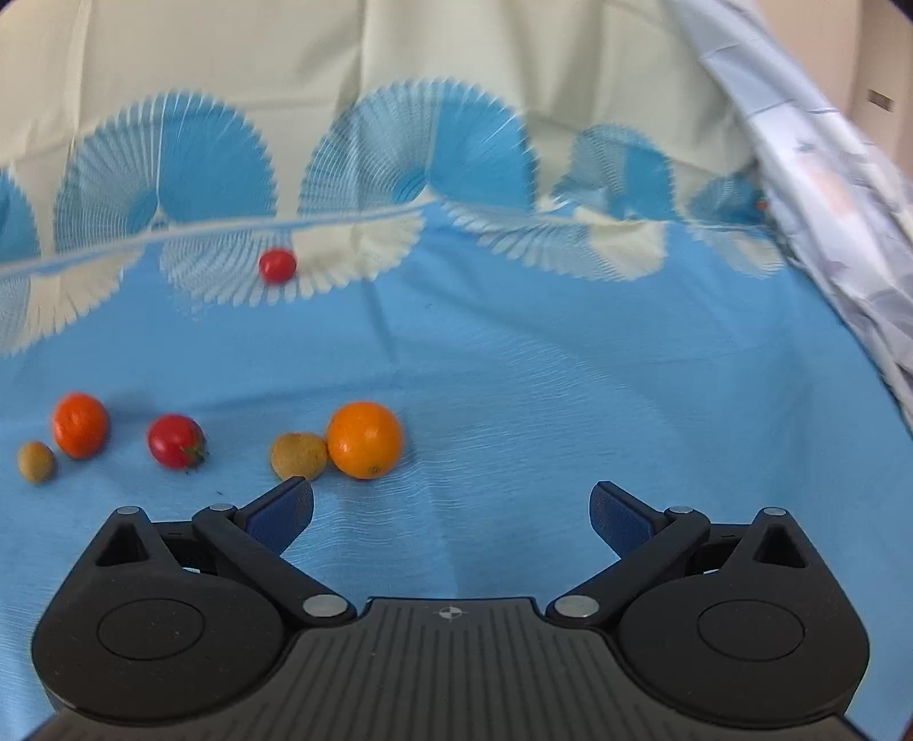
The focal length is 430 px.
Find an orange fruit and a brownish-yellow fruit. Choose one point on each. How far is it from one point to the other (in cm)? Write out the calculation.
Orange fruit: at (363, 433), depth ≈ 18.7 cm
Brownish-yellow fruit: at (296, 454), depth ≈ 18.6 cm
Offset in the image plane ≈ 3.4 cm
Depth offset = 18.7 − 18.6 = 0.1 cm
Distance = √(offset in the image plane² + depth offset²) = √(3.4² + 0.1²) = 3.4 cm
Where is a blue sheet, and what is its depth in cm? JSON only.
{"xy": [702, 384], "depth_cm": 27.3}
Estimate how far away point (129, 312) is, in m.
0.27
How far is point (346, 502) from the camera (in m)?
0.18
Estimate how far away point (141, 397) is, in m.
0.21
